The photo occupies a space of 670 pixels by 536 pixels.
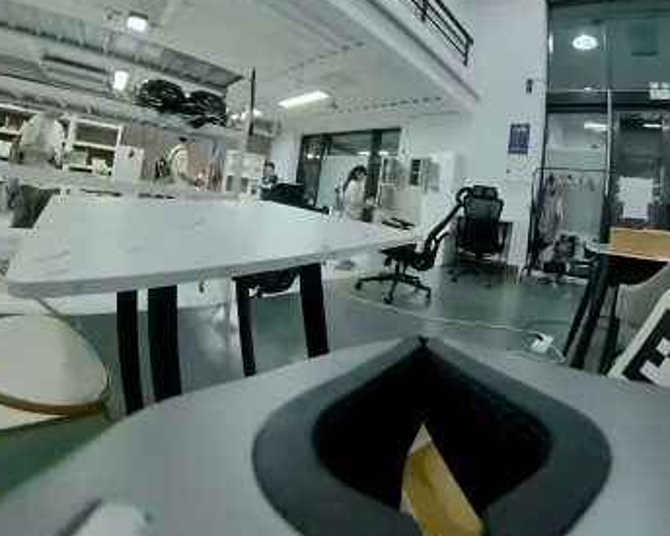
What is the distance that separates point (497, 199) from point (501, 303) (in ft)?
4.594

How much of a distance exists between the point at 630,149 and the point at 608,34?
69.53 inches

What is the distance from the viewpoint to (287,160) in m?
5.601

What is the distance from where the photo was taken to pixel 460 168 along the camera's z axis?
364.1cm

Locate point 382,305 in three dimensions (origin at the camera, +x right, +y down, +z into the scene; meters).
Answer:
(0.355, 0.289, 2.277)

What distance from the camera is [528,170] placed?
10.199ft

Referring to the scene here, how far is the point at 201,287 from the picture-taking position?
7.587ft

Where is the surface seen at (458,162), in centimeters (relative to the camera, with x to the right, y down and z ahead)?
(166.6, -142.5, 360.3)

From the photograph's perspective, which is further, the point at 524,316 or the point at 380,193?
the point at 380,193

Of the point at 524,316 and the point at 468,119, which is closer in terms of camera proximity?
the point at 524,316

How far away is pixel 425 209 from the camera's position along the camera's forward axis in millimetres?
3760

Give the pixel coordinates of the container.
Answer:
(435, 499)

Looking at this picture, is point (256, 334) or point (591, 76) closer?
point (256, 334)

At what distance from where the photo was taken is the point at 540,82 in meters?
2.740

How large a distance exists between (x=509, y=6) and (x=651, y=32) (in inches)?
85.58

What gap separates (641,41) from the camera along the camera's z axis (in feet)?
5.645

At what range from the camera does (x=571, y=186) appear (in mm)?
2853

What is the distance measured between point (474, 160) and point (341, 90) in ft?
7.622
